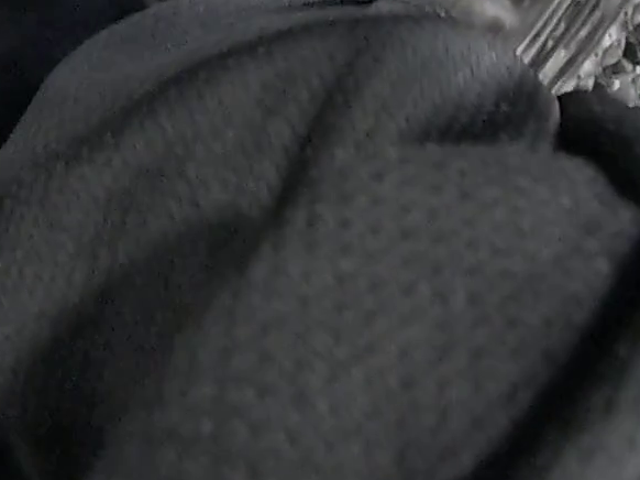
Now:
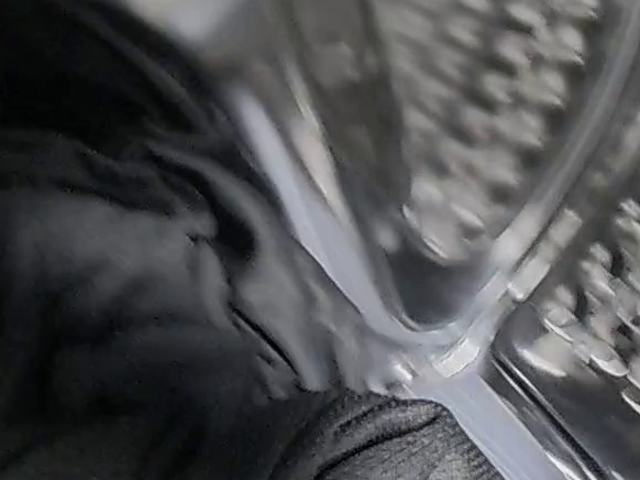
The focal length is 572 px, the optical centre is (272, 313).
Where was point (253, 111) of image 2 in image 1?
out of view
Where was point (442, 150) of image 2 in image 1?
out of view
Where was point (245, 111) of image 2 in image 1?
out of view
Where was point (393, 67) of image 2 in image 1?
out of view
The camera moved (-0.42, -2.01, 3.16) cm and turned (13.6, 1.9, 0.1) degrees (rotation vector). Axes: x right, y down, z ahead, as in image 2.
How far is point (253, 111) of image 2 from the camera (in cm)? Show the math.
Match in image 1: out of view, so can't triangulate
Estimated depth: about 18.8 cm
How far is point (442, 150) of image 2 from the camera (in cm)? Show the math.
Match in image 1: out of view, so can't triangulate
Estimated depth: about 23.4 cm
